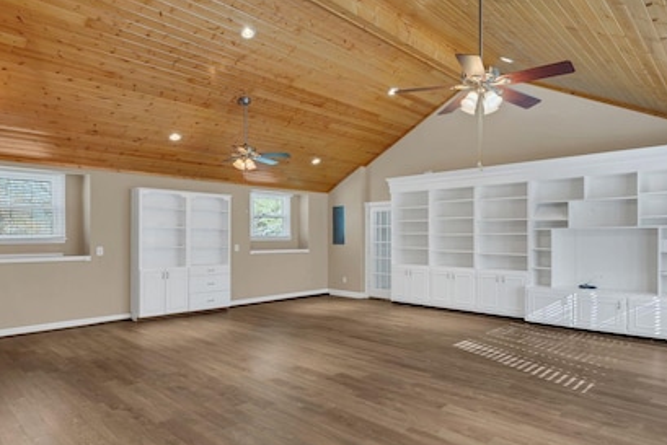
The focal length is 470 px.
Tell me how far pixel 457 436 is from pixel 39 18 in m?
4.88

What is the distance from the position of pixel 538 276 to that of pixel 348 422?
4.67 metres

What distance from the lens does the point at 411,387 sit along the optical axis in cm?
415

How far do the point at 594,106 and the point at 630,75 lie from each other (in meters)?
2.64

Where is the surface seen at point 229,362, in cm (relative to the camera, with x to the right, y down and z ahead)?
(-111, 153, 515)

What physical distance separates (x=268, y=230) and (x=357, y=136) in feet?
9.76

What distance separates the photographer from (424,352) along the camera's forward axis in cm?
534

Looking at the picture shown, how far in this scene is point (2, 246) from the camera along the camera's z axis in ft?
22.7

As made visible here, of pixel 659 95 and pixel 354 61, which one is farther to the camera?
pixel 354 61

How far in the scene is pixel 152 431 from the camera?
3.39 meters

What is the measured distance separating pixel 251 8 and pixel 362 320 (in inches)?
186

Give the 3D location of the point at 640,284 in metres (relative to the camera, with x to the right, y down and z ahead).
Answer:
(4.15, 0.84, 5.91)

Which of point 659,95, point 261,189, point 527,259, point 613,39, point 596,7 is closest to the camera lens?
point 596,7

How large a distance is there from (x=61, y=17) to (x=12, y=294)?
4090 millimetres

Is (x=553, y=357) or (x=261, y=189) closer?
(x=553, y=357)

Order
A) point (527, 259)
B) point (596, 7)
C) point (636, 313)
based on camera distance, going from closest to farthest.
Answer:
point (596, 7) → point (636, 313) → point (527, 259)

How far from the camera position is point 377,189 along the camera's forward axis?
984 centimetres

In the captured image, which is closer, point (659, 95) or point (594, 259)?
point (659, 95)

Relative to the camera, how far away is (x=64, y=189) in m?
7.46

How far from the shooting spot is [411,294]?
870cm

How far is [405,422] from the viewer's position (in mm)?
3360

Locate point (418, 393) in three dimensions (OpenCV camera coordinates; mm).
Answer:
(748, 1494, 3969)

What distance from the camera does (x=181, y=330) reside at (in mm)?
6943
